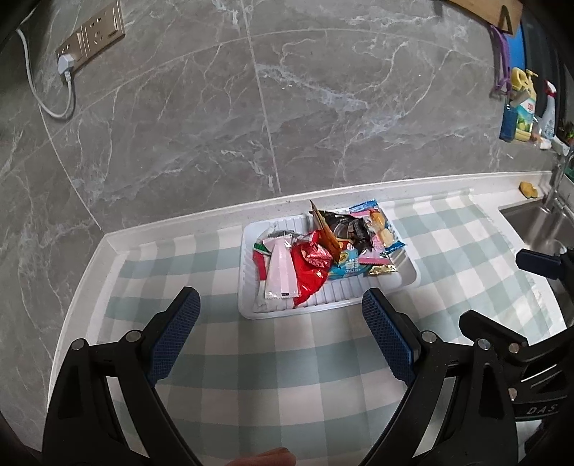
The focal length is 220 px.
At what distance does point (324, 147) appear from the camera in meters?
0.365

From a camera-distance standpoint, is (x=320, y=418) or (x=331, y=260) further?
(x=331, y=260)

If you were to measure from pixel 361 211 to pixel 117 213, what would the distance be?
52.8cm

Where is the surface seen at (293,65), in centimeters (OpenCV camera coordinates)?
(2.0, -24.6, 26.6)

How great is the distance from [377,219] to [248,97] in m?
0.296

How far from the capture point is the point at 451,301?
0.264 meters

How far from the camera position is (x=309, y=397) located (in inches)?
8.57

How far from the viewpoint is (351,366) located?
23.8cm

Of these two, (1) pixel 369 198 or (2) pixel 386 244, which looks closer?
(2) pixel 386 244

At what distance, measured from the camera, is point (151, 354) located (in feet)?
0.205

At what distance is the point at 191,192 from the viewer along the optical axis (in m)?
0.405

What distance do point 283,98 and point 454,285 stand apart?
416 mm

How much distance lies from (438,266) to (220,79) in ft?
1.557

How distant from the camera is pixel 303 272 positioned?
0.995 ft

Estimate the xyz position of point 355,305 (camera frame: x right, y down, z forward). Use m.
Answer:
(0.111, 0.112, 0.303)

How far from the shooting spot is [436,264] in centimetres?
32.0

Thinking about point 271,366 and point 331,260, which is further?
point 331,260

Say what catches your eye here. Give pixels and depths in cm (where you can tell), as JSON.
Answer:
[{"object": "white ribbed tray", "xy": [344, 291], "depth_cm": 32.3}, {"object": "plugged wall socket", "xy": [90, 39]}, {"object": "green-and-white checked cloth", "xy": [287, 380], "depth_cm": 23.9}]
